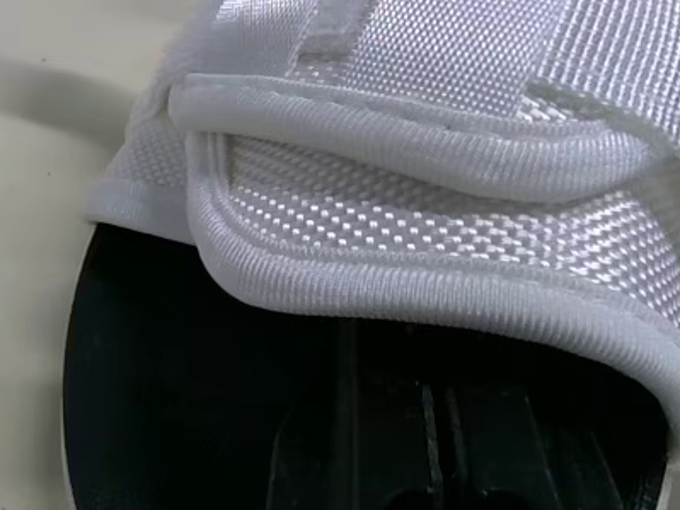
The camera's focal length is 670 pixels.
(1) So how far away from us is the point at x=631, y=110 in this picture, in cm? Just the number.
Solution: 6.8
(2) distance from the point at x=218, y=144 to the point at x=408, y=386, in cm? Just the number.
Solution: 3.5
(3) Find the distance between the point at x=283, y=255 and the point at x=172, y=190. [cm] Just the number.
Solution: 3.2
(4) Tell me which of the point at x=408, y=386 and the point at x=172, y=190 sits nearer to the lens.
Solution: point at x=408, y=386
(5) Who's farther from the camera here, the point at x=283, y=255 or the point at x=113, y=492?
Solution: point at x=113, y=492
